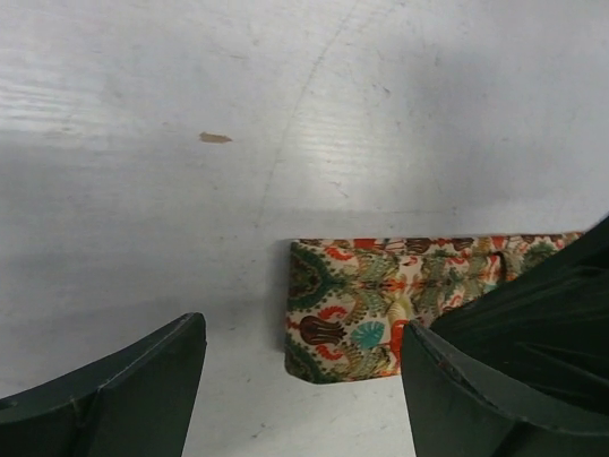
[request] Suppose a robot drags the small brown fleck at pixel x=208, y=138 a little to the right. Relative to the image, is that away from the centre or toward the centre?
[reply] Toward the centre.
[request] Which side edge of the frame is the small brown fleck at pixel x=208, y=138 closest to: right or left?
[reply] Left.
